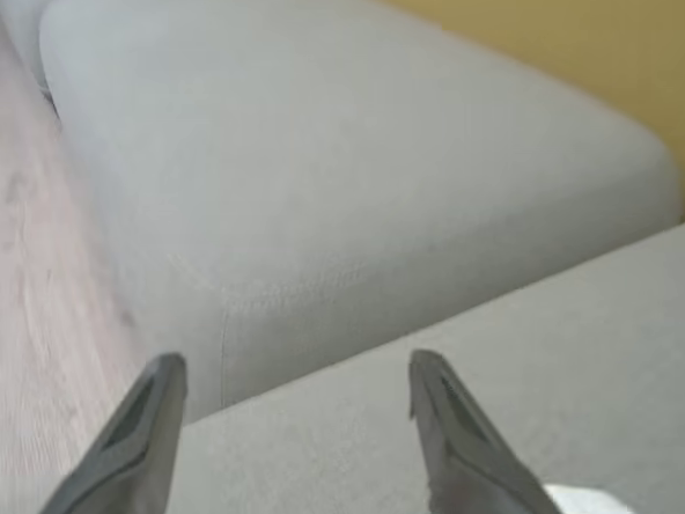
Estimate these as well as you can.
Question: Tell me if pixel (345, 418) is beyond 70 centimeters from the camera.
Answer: No

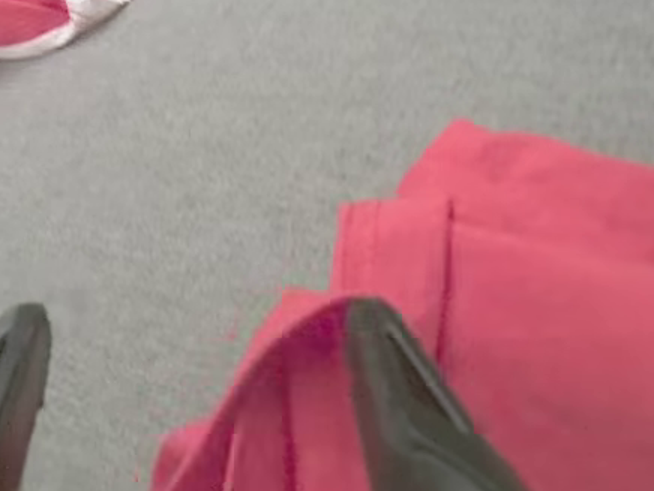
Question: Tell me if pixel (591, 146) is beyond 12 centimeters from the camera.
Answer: Yes

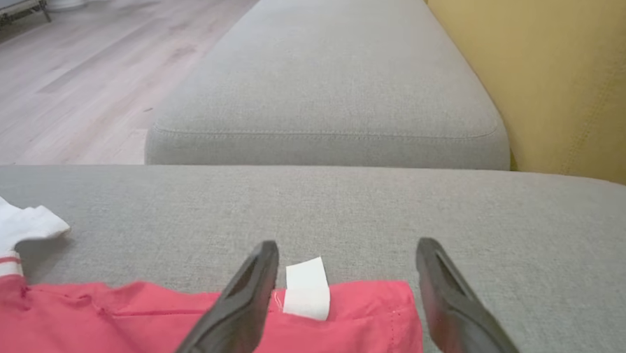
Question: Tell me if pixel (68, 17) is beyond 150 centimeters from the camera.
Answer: Yes

